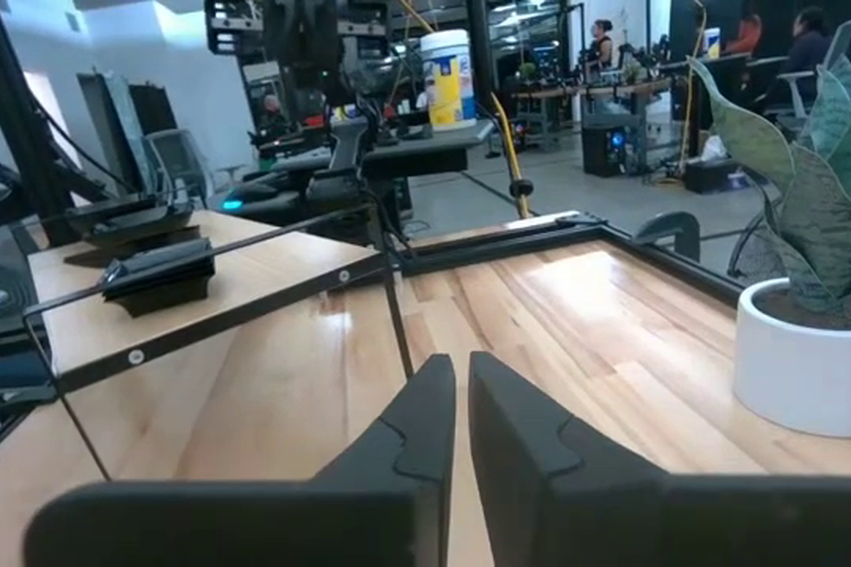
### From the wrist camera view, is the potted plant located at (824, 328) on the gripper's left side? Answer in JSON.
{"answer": false}

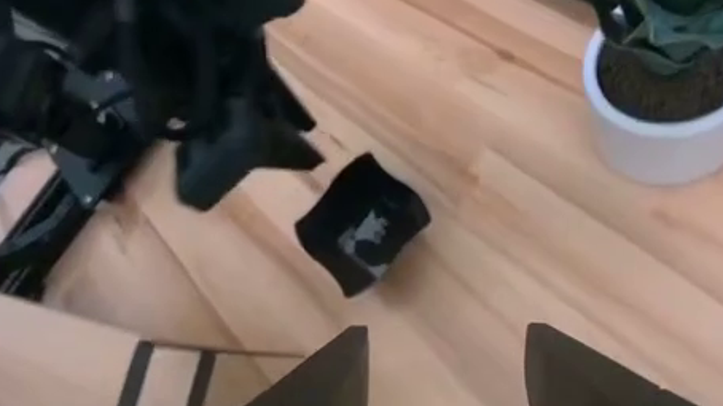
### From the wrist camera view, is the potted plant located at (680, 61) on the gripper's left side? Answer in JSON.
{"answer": false}

